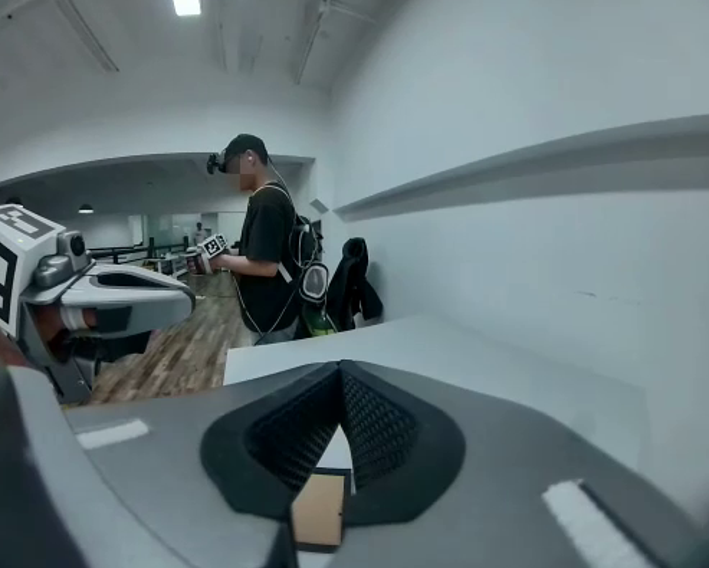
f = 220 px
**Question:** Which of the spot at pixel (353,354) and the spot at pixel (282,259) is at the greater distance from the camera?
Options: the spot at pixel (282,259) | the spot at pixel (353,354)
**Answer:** the spot at pixel (282,259)

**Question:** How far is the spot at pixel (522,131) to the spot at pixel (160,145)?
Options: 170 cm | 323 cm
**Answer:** 323 cm

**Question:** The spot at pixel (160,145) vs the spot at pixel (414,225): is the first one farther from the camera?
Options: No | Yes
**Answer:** Yes

